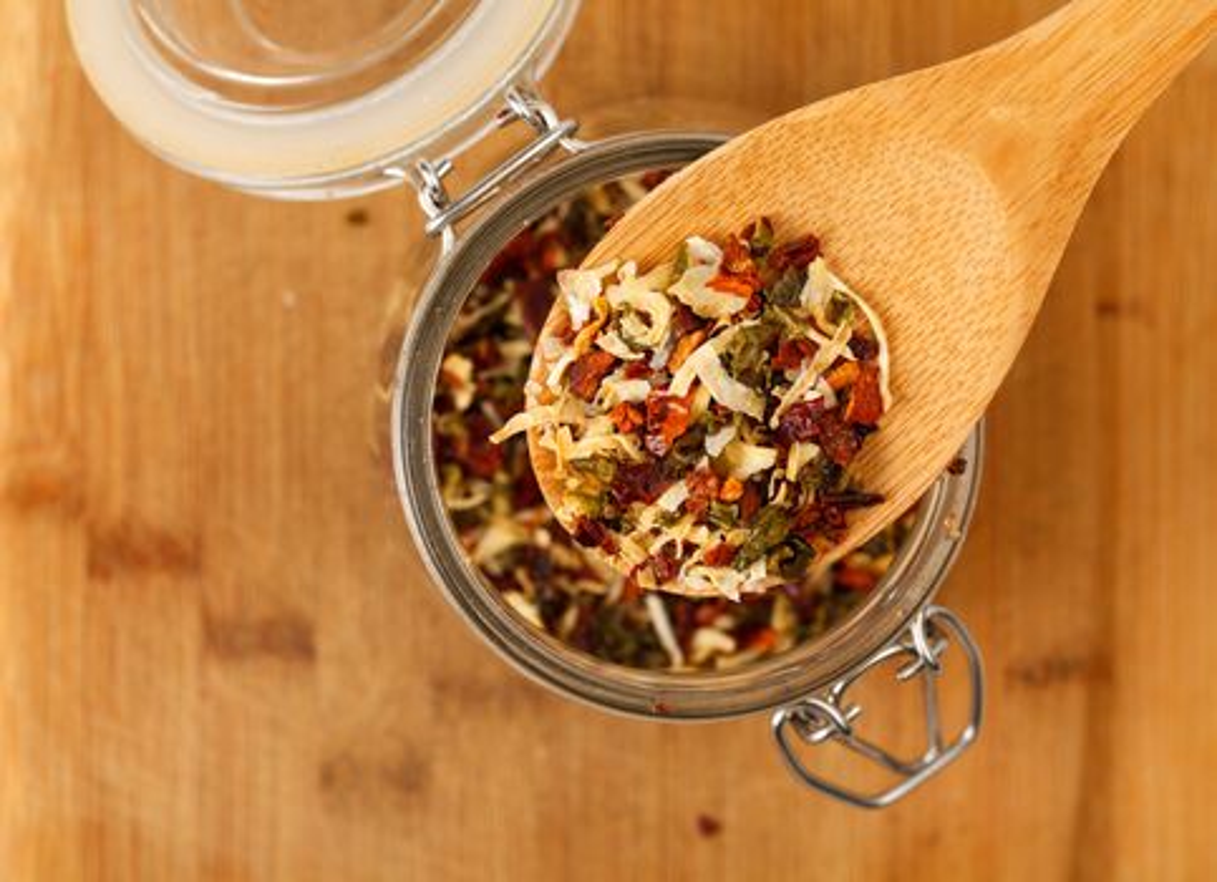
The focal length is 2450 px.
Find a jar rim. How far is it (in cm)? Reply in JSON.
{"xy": [553, 651], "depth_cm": 33.1}
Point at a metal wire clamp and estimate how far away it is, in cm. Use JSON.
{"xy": [845, 714], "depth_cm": 33.0}
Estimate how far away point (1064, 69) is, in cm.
31.1
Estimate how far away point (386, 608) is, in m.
0.361
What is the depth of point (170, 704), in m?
0.363
